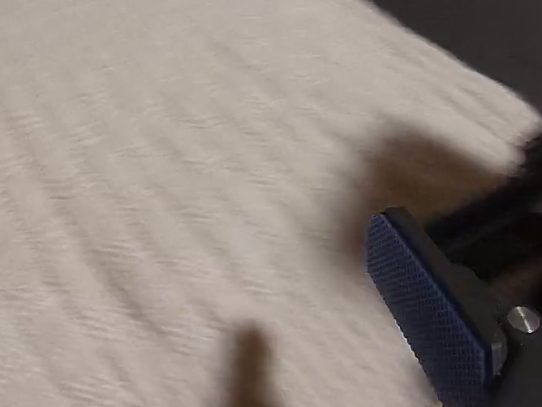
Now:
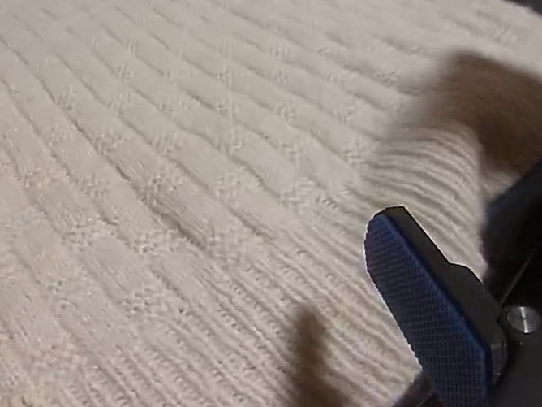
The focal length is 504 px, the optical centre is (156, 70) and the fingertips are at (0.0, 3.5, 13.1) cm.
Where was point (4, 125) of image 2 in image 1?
out of view
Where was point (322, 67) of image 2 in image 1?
[300, 130]
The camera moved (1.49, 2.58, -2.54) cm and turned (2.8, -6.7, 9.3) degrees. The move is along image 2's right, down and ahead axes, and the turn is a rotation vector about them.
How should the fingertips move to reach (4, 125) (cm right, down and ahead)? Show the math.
Same point in image 1: out of view, so can't triangulate
Depth by eye ≈ 21.9 cm
Right of the camera ≈ -6.8 cm
Down from the camera ≈ 2.5 cm
Offset = (right, down, depth) - fingertips = (-6.8, 2.5, 21.9) - (0.0, 3.5, 13.1) = (-6.8, -1.0, 8.8) cm
Between the fingers? no
